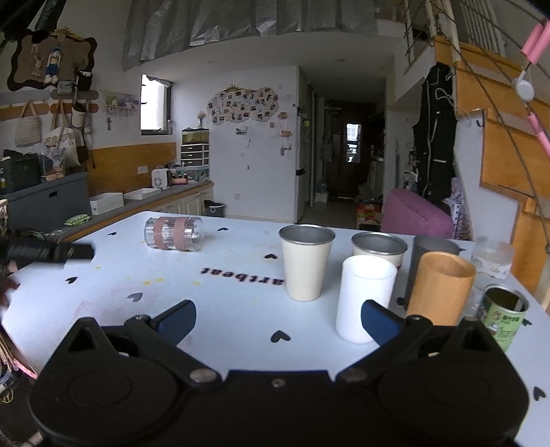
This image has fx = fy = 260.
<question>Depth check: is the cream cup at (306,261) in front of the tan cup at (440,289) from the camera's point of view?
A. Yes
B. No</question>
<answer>B</answer>
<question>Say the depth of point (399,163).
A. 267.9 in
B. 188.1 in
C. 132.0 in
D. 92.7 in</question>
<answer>D</answer>
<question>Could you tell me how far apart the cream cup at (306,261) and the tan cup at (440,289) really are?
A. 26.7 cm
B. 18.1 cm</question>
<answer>B</answer>
